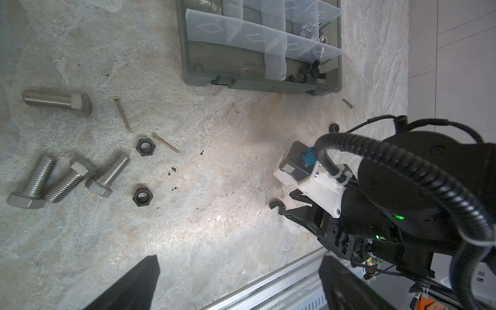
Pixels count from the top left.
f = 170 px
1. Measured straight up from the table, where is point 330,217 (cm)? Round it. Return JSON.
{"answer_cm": 13}
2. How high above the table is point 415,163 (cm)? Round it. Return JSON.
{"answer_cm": 23}
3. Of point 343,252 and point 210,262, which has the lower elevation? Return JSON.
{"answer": "point 210,262"}
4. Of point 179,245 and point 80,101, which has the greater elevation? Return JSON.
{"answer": "point 80,101"}
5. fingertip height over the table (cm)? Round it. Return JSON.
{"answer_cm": 18}
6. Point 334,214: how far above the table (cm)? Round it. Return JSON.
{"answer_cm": 14}
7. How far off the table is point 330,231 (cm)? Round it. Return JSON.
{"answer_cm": 13}
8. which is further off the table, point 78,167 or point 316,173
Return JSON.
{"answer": "point 316,173"}
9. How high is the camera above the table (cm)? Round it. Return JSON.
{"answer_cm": 26}
